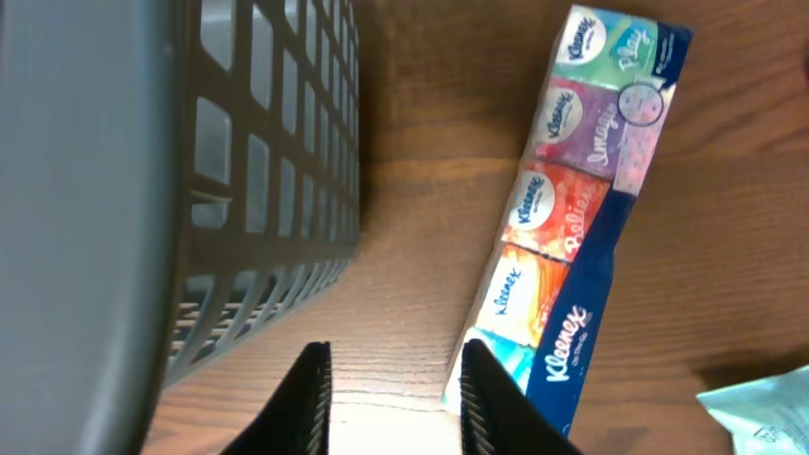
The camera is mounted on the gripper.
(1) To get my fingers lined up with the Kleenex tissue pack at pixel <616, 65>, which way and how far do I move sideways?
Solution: right 13.0 cm
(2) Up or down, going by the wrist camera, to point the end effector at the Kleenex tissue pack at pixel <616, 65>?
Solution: up
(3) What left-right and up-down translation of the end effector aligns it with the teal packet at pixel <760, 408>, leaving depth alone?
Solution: right 21.0 cm; down 12.6 cm
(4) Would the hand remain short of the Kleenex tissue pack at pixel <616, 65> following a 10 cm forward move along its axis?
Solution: yes
